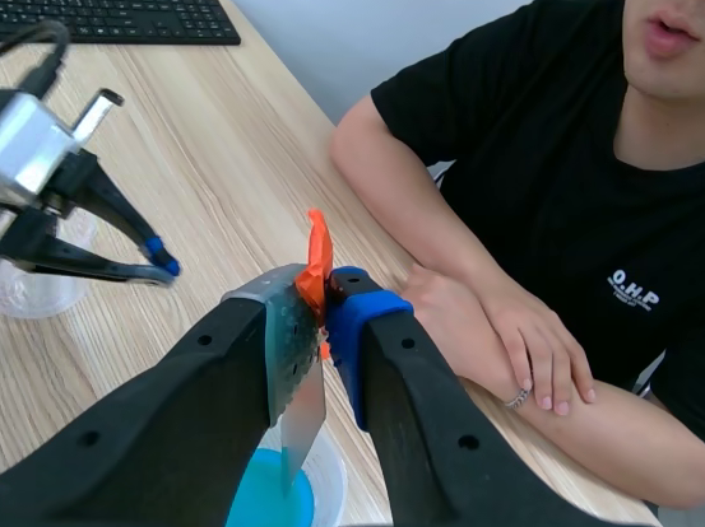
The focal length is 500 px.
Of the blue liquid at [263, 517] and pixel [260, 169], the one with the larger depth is pixel [260, 169].
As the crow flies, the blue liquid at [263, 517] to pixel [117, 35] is 62 cm.
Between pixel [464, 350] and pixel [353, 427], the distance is 13 cm.
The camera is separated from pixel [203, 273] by 49 cm.
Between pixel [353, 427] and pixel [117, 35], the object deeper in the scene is pixel [117, 35].
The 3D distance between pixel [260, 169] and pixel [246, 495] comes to 37 cm.
